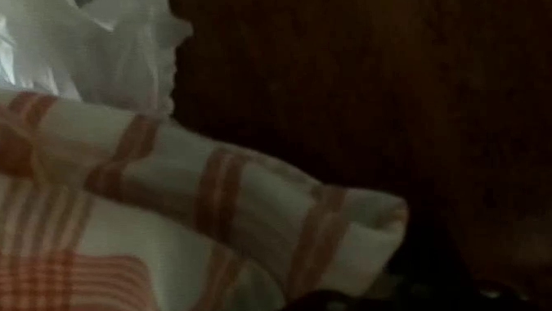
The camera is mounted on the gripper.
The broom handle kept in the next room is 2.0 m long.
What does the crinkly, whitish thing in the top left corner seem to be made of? Thin, translucent plastic
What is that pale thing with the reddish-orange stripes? It looks like a folded cloth, perhaps a kitchen towel.
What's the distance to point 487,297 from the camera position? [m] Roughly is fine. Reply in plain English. Estimated at 0.12 m.
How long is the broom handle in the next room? 2.0 m
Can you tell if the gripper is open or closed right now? No, the gripper can't be made out clearly enough here to tell whether it's open or closed.
